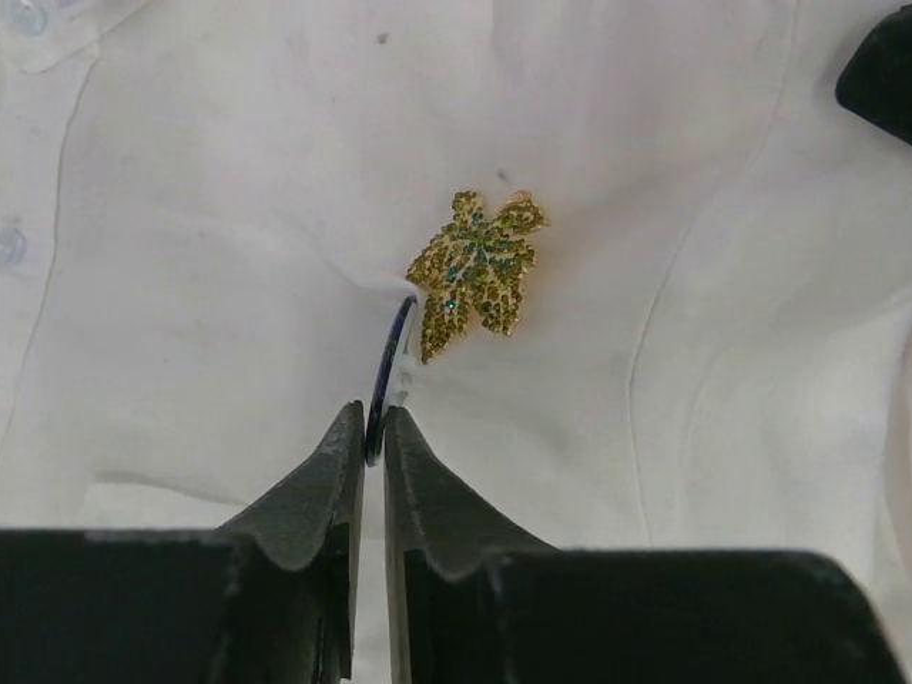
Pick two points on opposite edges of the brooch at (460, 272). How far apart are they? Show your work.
Physical span: about 3.1 cm
Edges: (416, 259), (523, 291)
Apparent span = sqrt((523 - 416)^2 + (291 - 259)^2) = 112 px
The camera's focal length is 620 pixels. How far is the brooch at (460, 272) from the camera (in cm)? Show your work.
Depth = focal length * physical span / apparent span = 620 * 3.1 / 112 = 17.2 cm
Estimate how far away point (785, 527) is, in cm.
16.9
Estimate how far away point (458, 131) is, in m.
0.18
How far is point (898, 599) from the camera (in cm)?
16.5
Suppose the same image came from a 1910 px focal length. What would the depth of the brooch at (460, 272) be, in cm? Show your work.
Depth = focal length * physical span / apparent span = 1910 * 3.1 / 112 = 52.9 cm
